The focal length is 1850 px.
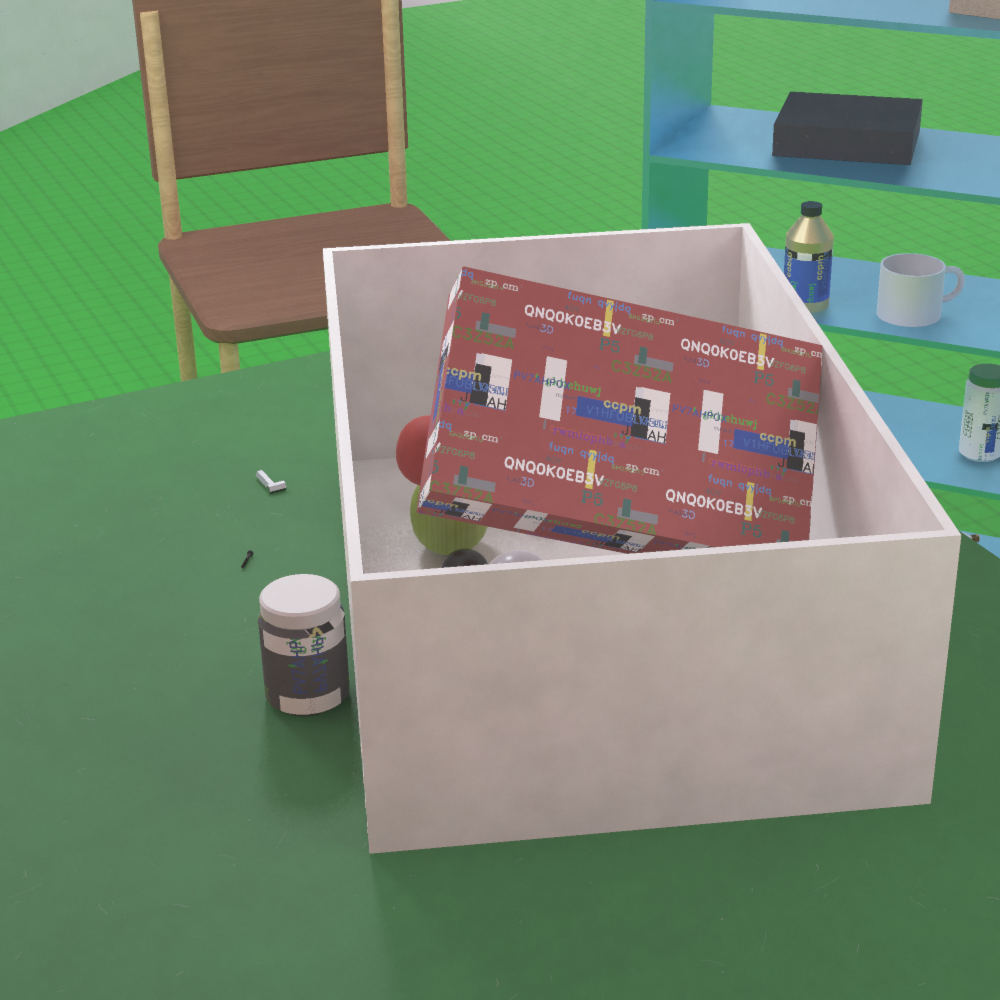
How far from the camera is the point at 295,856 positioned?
1278 mm

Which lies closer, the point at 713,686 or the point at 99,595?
the point at 713,686

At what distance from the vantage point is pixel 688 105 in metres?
2.75

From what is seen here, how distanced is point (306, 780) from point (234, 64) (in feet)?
5.84

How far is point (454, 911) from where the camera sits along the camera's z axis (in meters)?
1.23

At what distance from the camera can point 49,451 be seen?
1.83 m

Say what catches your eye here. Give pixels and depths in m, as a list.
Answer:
- jar (303, 645): 1.387 m

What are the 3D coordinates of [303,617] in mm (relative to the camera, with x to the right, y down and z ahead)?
(-147, 88, 1379)

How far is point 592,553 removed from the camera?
1.63 meters

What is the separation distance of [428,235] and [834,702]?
1.81 metres

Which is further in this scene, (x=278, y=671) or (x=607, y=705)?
(x=278, y=671)

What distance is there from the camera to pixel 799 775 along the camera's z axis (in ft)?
4.23

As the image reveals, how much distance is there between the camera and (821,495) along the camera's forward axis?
1.52 metres

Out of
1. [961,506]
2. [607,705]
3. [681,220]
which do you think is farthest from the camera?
[961,506]

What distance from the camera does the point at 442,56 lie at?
5.63m

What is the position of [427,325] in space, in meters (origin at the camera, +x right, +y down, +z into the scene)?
(-0.068, -0.164, 1.737)

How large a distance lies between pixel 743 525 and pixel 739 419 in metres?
0.09

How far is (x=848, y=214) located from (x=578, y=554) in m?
2.89
